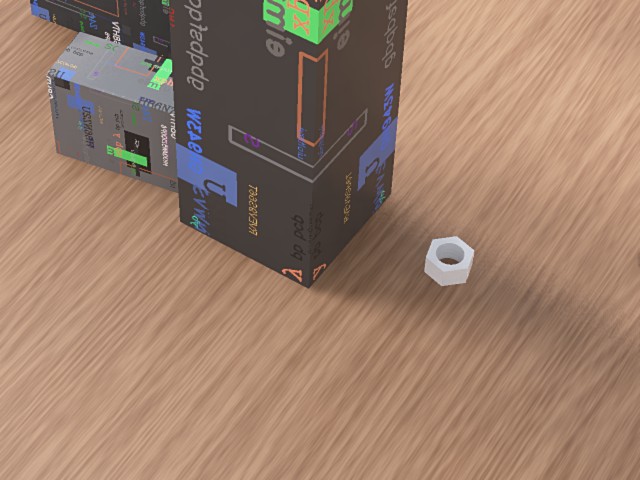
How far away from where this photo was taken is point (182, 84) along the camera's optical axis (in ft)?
2.281

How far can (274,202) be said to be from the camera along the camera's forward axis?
28.03 inches

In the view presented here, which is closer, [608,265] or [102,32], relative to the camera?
[608,265]

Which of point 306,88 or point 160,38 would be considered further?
point 160,38

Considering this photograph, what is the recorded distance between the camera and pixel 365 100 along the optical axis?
0.699 m

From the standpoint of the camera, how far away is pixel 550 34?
857 millimetres

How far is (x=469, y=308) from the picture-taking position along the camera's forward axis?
0.735 meters

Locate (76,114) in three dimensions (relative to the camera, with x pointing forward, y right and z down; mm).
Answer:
(764, -111, -57)

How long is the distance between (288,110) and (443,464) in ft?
0.515

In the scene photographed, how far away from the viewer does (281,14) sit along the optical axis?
2.073 ft

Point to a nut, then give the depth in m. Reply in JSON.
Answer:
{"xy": [449, 251], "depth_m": 0.751}

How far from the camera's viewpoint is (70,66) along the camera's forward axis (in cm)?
75.4

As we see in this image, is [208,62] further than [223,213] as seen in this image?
No

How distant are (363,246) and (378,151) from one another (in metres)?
0.046

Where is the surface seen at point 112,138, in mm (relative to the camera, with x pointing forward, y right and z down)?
(766, -95, -47)

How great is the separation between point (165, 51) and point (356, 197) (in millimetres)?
145

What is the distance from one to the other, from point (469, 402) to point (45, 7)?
12.20 inches

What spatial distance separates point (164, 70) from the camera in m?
0.754
